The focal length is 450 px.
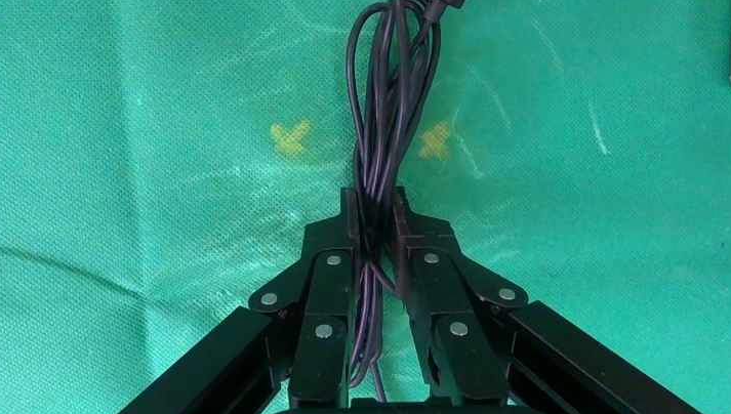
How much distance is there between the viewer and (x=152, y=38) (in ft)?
0.49

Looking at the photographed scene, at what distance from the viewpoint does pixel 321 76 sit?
6.41 inches

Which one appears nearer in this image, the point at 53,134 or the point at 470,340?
the point at 470,340

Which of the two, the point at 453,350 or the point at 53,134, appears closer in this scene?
the point at 453,350

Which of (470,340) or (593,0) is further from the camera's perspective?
(593,0)

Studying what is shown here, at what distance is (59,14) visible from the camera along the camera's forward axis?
14.2 centimetres

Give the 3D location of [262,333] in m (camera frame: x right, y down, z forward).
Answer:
(-0.021, 0.026, 0.091)

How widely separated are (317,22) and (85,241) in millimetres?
114

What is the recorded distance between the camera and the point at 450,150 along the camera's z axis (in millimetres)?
177

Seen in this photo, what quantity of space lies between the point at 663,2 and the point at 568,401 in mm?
177

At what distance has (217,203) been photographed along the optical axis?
16.2 centimetres

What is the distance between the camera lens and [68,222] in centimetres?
15.2

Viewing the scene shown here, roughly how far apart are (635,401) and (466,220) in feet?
0.36

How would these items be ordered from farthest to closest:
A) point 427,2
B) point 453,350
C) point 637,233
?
point 637,233, point 427,2, point 453,350

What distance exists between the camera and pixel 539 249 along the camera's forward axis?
19.2 cm

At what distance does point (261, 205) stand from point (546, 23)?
13.2cm

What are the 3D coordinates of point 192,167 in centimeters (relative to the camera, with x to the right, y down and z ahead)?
(-6.3, -1.4, 15.8)

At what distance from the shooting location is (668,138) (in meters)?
0.20

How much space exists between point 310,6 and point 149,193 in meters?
0.09

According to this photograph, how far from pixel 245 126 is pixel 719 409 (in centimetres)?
25.8

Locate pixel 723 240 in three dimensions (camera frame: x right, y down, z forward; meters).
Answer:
(0.163, 0.015, 0.210)

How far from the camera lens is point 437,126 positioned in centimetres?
17.5

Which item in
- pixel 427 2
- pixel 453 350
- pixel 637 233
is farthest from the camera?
pixel 637 233
